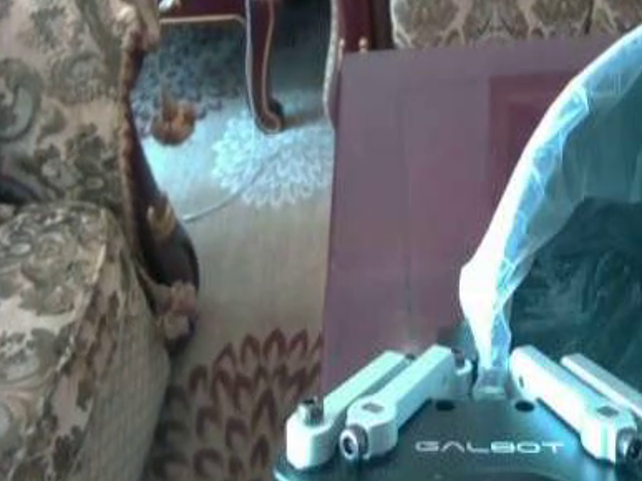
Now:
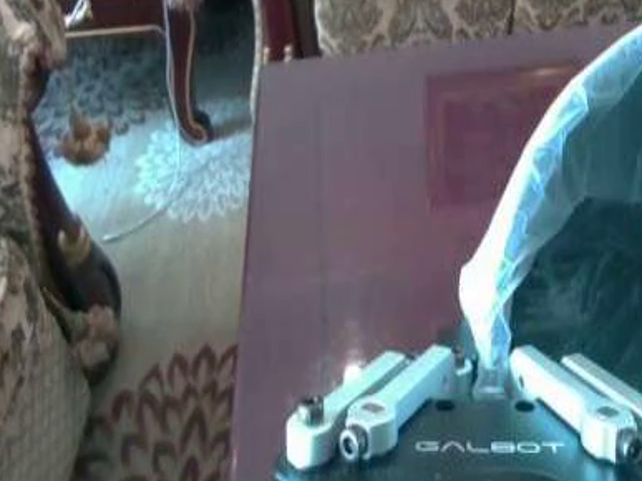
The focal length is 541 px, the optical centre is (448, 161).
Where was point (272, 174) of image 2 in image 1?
[355, 163]
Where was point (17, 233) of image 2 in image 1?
[114, 204]
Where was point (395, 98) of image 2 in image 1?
[476, 93]
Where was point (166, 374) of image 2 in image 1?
[239, 353]
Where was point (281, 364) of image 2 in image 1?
[367, 351]
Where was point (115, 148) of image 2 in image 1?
[196, 131]
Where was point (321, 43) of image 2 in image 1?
[395, 38]
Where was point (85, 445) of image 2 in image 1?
[164, 413]
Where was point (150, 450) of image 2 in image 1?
[223, 425]
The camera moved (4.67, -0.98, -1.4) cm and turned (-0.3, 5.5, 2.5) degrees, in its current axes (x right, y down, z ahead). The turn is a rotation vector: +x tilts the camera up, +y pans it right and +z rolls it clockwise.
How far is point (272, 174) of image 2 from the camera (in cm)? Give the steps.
Match in image 1: (355, 163)
Lens distortion: small
Corrected for the turn = (355, 163) rotated by (0.3, -5.5, -2.5) degrees = (301, 165)
Shift in x = 301 - 272 = 29 px
Pixels from centre = 301 - 448 = -147 px
Depth = (focal length · move right - pixels from centre · move ahead) / shift = (541 · 4.67 - (-147) · (-1.4)) / 29 = (2526.47 - 205.8) / 29 = 2320.67 / 29 = 80.0 cm
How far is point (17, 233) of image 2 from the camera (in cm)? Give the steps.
Match in image 1: (114, 204)
Lens distortion: small, but non-square pixels can throw off triangulation
Depth ≈ 84.3 cm
